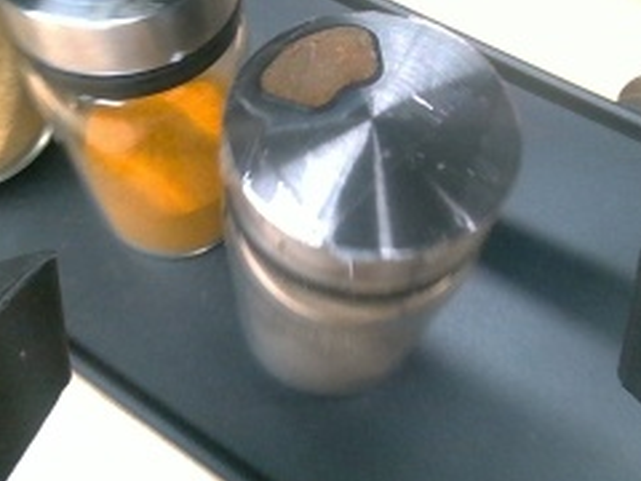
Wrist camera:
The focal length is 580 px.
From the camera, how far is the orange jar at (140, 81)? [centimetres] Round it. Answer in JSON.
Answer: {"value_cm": 13}
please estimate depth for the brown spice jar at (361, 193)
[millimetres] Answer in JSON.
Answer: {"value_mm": 104}
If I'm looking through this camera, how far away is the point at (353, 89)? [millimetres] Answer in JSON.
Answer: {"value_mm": 113}
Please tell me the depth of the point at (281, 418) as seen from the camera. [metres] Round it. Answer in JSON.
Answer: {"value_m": 0.20}
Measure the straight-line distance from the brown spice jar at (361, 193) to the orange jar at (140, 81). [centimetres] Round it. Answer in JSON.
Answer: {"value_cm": 7}
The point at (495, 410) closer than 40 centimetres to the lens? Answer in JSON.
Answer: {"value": true}
